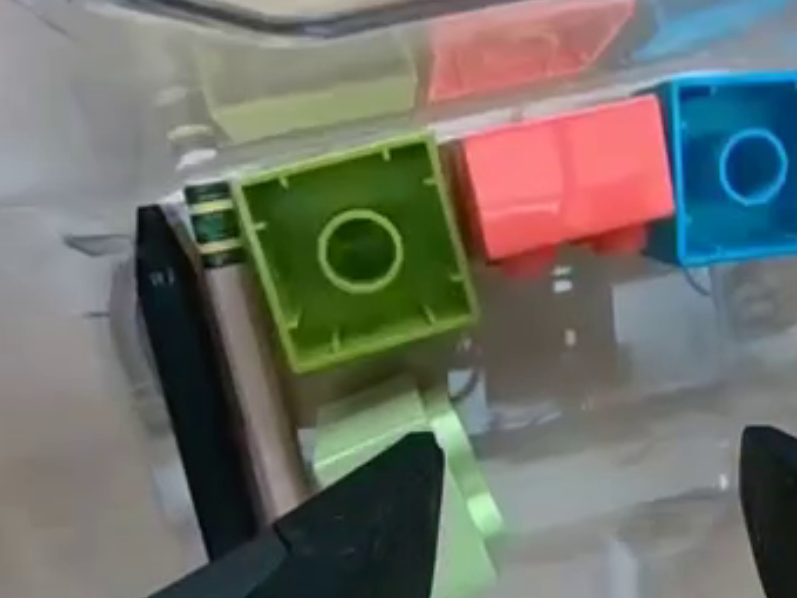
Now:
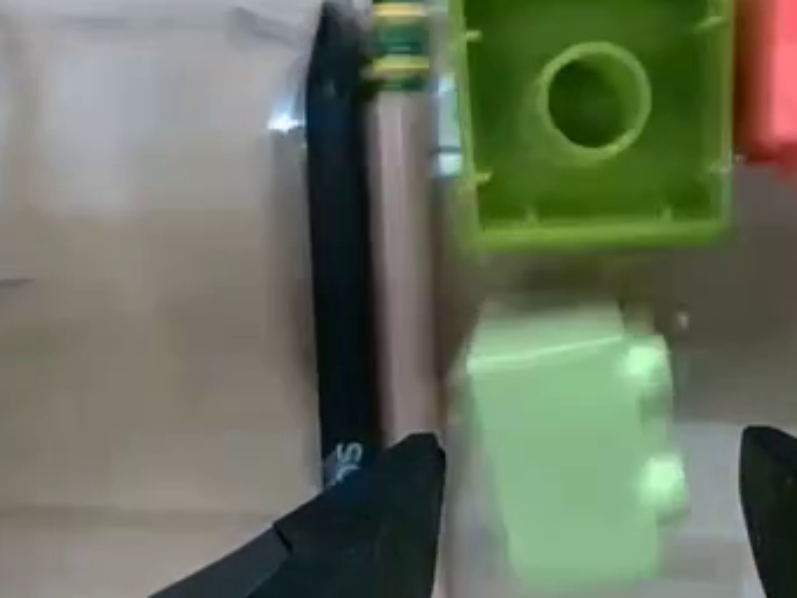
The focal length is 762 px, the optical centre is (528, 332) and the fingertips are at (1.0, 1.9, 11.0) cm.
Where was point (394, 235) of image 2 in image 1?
[243, 368]
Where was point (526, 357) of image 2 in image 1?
[357, 447]
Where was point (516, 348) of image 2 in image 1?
[350, 441]
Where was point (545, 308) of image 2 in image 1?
[364, 407]
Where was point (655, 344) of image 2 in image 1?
[450, 415]
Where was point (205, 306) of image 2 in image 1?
[67, 464]
